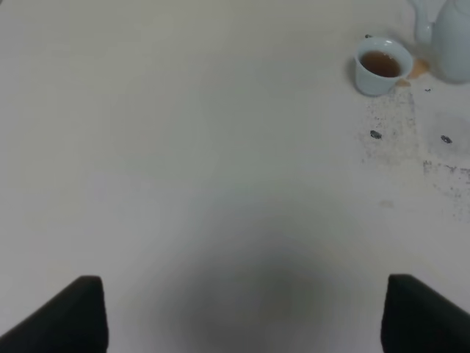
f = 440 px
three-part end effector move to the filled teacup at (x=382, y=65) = 0.149 m right, 0.001 m up, 0.378 m forward
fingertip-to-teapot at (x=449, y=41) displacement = 0.216 m right, 0.024 m up, 0.379 m forward
